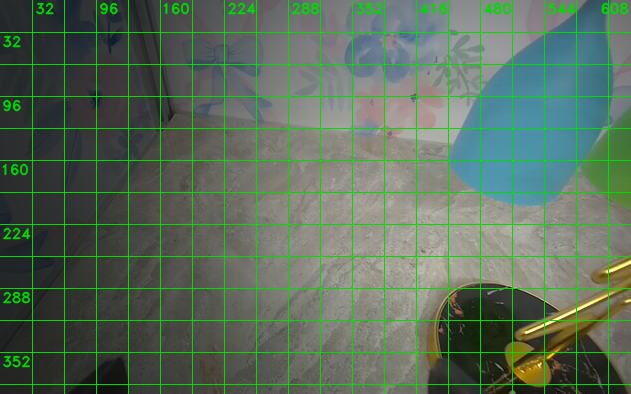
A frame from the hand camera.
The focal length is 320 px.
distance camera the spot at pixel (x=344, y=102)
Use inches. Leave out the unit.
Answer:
22.3
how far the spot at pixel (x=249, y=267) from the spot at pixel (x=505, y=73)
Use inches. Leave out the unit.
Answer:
11.2
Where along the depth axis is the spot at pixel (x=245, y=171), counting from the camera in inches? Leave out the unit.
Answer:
18.5
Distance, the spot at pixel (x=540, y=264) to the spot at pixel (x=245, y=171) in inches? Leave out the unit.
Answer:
15.4
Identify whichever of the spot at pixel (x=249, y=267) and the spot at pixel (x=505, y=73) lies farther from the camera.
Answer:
spot at pixel (x=249, y=267)
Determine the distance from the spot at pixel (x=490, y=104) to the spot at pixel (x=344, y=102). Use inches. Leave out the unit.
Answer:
13.5
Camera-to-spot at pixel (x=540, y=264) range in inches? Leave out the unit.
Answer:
16.3
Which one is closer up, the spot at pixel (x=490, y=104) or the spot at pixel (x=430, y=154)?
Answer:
spot at pixel (x=490, y=104)
